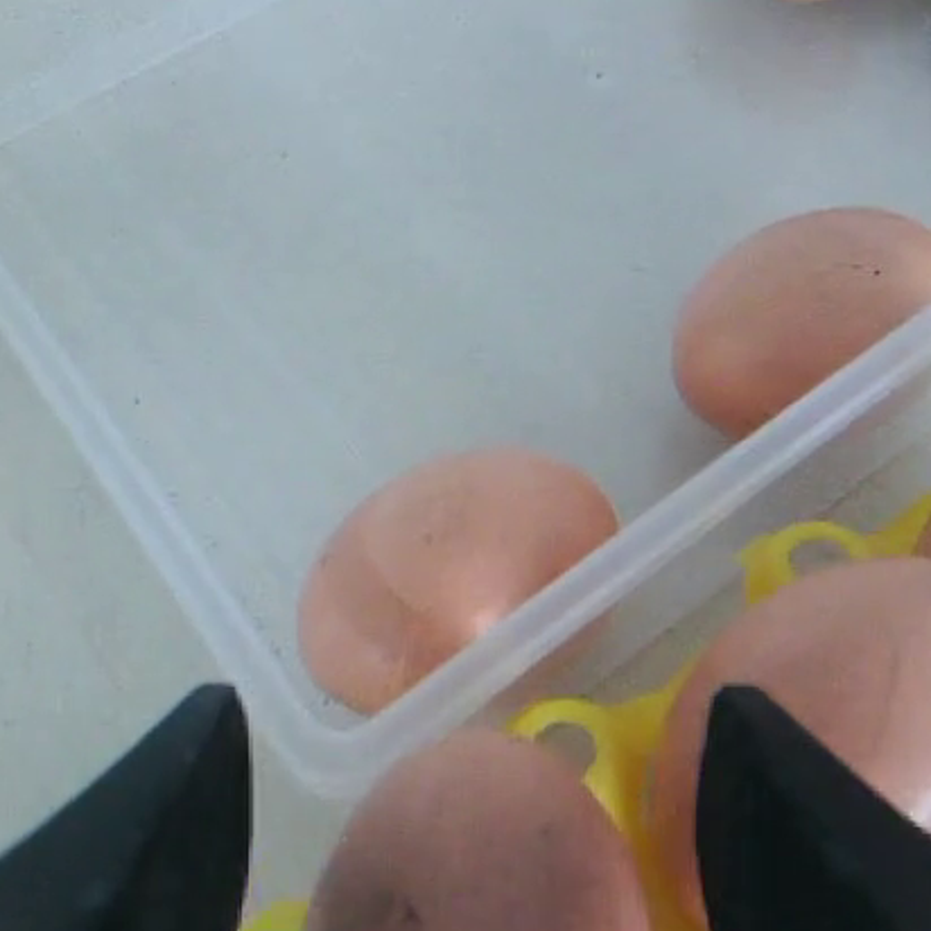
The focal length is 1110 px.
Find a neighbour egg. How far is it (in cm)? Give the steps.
Position in the image: (466, 534)
Opposite edges: (303, 657), (561, 463)
Apparent size = sqrt((561 - 303)^2 + (657 - 463)^2) = 323 px
Actual size ≈ 5.5 cm
Distance from the camera = focal length * actual size / apparent size = 1110 * 5.5 / 323 = 18.9 cm
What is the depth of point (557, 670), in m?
0.173
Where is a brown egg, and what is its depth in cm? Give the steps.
Position in the image: (480, 914)
Opposite edges: (315, 892), (640, 892)
Apparent size = 640 - 315 = 325 px
Actual size ≈ 3.8 cm
Distance from the camera = focal length * actual size / apparent size = 1110 * 3.8 / 325 = 13.0 cm
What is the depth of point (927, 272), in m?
0.202
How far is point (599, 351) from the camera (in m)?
0.251
